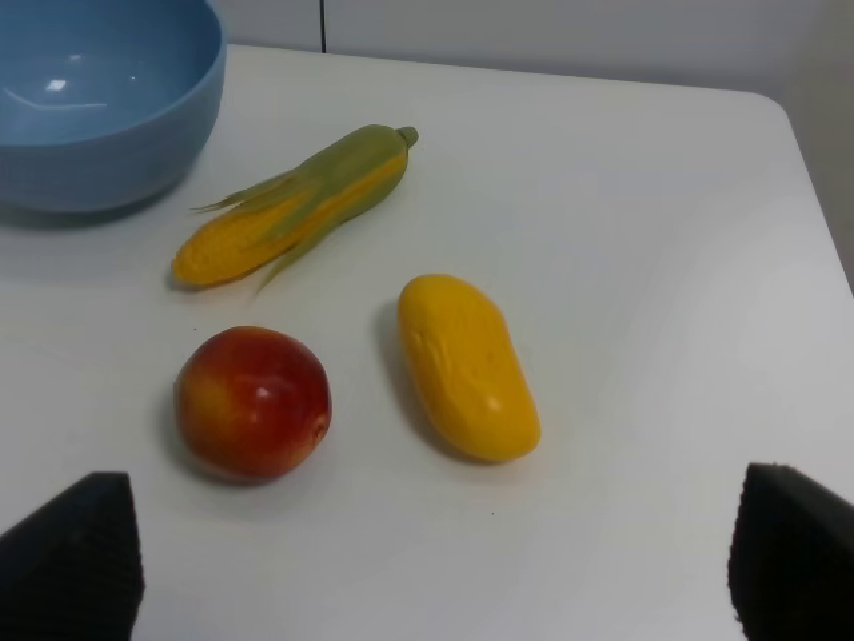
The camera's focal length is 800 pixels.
**Question:** what's the forward distance to the mango from the fingertips along the gripper's pointing direction
Give it in cm. Tell me briefly.
**Answer:** Roughly 28.3 centimetres.

**Question:** Let me know the depth of the pomegranate. Give it in cm. Answer in a sentence.
**Answer:** I'd say 38.2 centimetres.

**Question:** Looking at the image, how far left or right of the fingertips is the pomegranate in cm? Answer in a sentence.
**Answer:** It comes to 8.5 centimetres to the left.

